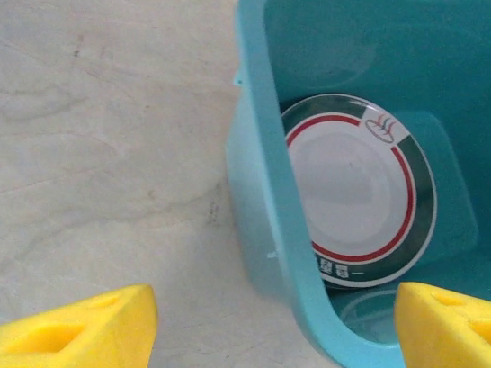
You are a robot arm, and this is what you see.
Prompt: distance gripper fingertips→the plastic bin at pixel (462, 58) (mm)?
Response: The fingertips are 354mm from the plastic bin at pixel (462, 58).

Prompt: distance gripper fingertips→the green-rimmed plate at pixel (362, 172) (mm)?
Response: The fingertips are 275mm from the green-rimmed plate at pixel (362, 172).

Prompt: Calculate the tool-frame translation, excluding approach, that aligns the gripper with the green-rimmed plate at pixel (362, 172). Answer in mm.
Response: To center the green-rimmed plate at pixel (362, 172) on the tool axis, the gripper moves 89mm right and 84mm down.

